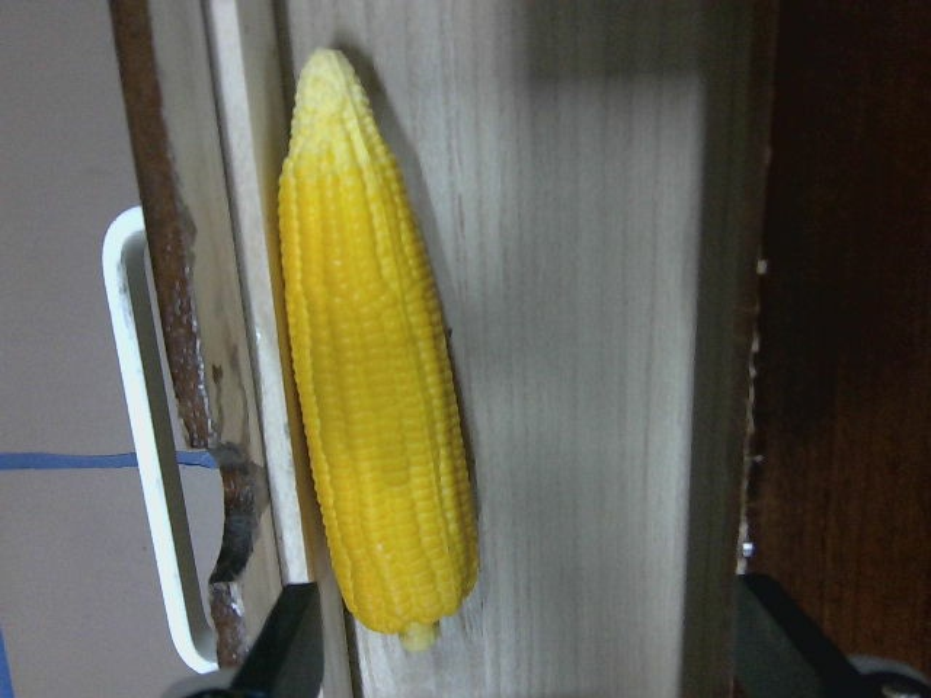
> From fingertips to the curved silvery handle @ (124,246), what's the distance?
15.6 cm
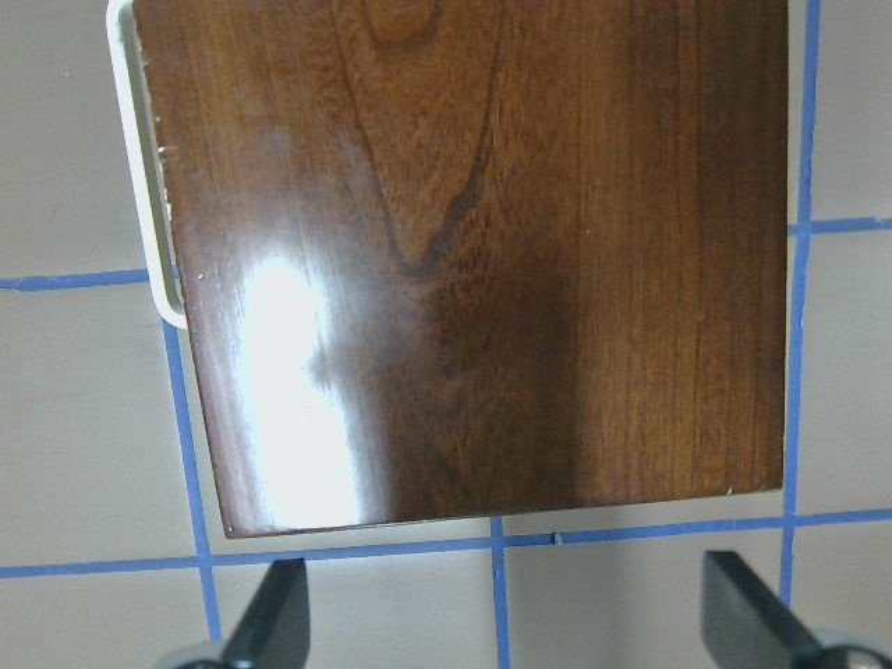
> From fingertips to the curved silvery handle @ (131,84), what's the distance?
29.1 cm
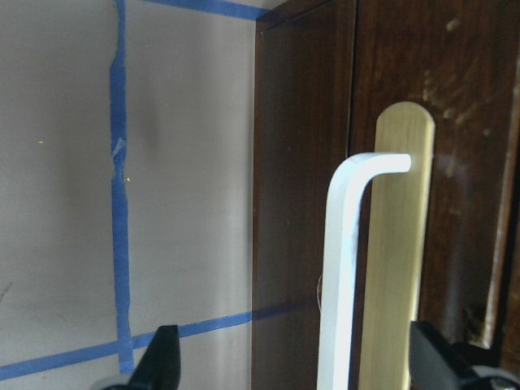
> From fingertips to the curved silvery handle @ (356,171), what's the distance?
7.3 cm
